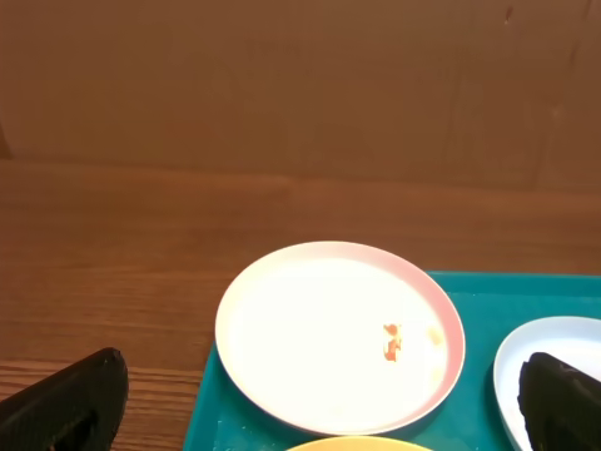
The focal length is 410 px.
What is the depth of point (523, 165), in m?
0.610
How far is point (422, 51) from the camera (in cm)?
53.7
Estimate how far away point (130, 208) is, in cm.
50.1
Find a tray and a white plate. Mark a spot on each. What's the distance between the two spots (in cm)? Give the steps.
Tray: pixel (500, 300), depth ~ 38.5 cm
White plate: pixel (316, 305), depth ~ 34.8 cm
Offset in the image plane ~ 17.4 cm
Depth offset = 38.5 - 34.8 = 3.7 cm
Total distance = sqrt(offset in the image plane**2 + depth offset**2) = sqrt(17.4**2 + 3.7**2) = 17.8 cm
